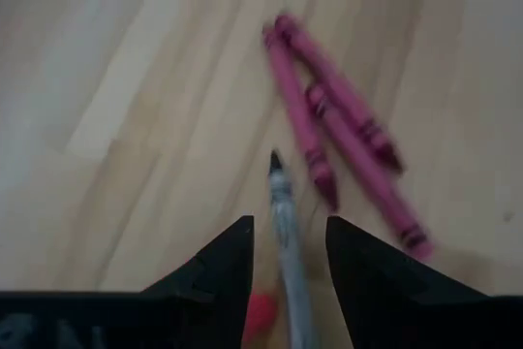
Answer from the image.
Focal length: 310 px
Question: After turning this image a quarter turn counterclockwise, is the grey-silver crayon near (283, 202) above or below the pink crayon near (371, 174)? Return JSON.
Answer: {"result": "below"}

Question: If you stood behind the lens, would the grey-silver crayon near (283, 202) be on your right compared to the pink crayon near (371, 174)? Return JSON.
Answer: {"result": "no"}

